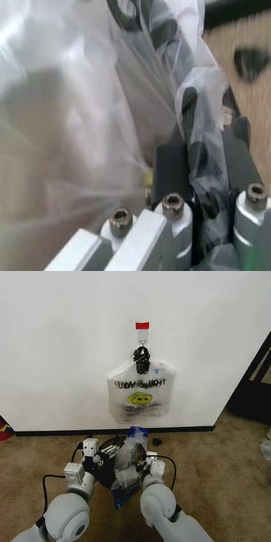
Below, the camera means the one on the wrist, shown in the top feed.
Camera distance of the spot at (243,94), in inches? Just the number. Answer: 15.5
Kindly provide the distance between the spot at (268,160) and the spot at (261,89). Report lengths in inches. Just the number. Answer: 3.6
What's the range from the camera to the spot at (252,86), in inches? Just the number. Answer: 15.5
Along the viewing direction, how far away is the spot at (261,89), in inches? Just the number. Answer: 15.2
